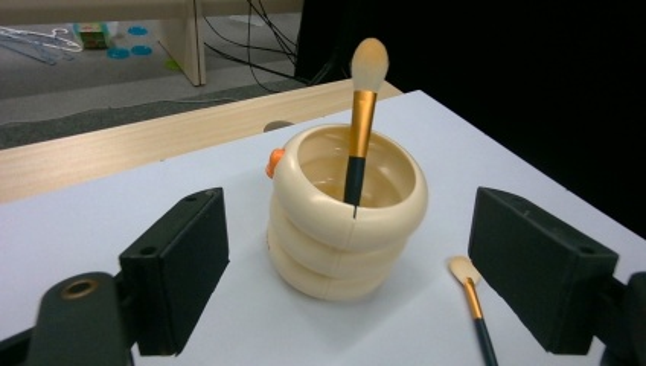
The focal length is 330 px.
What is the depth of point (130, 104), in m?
1.505
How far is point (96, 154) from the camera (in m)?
0.345
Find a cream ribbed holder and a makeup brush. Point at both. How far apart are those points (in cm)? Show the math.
Cream ribbed holder: pixel (335, 250), depth ≈ 20.4 cm
Makeup brush: pixel (460, 270), depth ≈ 28.6 cm
Offset in the image plane ≈ 11.7 cm
Depth offset = 28.6 - 20.4 = 8.2 cm
Total distance = √(offset in the image plane² + depth offset²) = √(11.7² + 8.2²) = 14.3 cm
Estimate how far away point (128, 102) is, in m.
1.510
